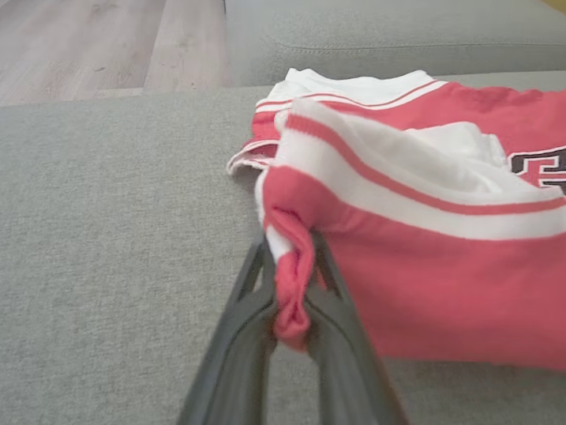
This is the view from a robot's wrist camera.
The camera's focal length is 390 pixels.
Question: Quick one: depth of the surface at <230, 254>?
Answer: 0.189m

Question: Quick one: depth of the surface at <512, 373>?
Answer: 0.149m

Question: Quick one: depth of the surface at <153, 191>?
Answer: 0.224m

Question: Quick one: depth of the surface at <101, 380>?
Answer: 0.147m

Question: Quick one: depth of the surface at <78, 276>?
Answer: 0.181m

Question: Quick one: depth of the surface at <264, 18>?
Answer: 0.589m

